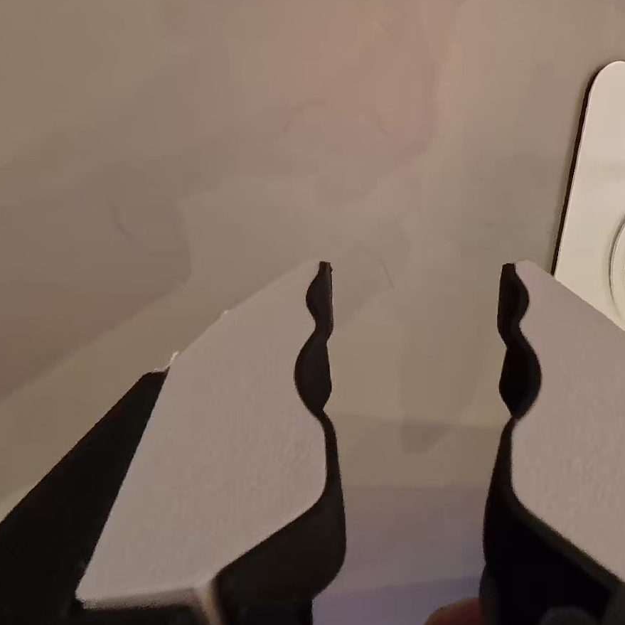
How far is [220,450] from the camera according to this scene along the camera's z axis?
8.2 cm

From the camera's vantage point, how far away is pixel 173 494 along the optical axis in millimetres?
76

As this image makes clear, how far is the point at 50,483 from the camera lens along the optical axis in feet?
0.263

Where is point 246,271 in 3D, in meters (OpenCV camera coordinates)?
(-0.024, -0.017, 0.252)

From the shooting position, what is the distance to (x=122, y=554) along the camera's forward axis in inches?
2.76

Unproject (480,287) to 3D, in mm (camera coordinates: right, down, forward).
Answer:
(94, -14, 298)

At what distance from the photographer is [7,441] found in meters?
0.228

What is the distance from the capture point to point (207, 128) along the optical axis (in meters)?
0.240

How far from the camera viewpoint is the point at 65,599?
67 millimetres

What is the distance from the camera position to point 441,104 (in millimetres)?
277

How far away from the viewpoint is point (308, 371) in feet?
0.322
